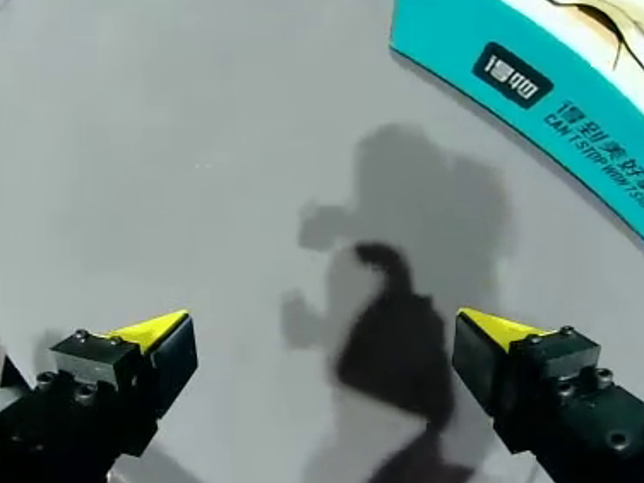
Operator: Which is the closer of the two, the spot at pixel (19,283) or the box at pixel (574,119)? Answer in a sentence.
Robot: That would be the box at pixel (574,119).
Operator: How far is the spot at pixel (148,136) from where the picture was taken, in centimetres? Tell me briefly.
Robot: 33.2 cm or so.
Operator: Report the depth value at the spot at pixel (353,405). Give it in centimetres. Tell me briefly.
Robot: Approximately 31.2 cm.
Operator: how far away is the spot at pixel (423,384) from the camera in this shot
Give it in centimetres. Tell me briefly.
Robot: Approximately 30.4 cm.
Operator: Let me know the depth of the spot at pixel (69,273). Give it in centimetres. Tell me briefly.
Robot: Maybe 34.9 cm.
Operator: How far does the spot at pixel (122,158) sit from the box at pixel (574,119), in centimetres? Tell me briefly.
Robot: Roughly 41.8 cm in a straight line.
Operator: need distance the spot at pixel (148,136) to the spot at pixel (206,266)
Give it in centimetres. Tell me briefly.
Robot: Roughly 14.8 cm.
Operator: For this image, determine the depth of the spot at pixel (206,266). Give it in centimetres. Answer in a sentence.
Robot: I'd say 32.6 cm.
